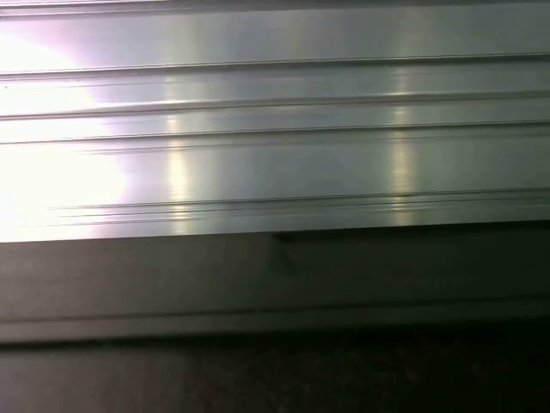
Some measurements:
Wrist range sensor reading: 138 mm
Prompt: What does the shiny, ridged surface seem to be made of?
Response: It seems to be made of metal, possibly aluminium.

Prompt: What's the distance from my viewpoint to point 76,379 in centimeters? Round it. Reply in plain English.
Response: It's 18 cm away.

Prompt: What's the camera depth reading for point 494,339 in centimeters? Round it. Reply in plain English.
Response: Depth: 19 cm.

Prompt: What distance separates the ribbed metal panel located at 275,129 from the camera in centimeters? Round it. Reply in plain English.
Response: The ribbed metal panel located at 275,129 sits about 21 cm away.

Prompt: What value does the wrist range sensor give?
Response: 138 mm

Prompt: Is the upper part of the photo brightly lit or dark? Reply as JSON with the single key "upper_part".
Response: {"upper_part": "brightly lit"}

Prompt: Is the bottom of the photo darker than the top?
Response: Yes, the bottom of the photo is much darker than the top.

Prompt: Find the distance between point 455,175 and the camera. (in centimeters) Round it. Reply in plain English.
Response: Roughly 23 cm.

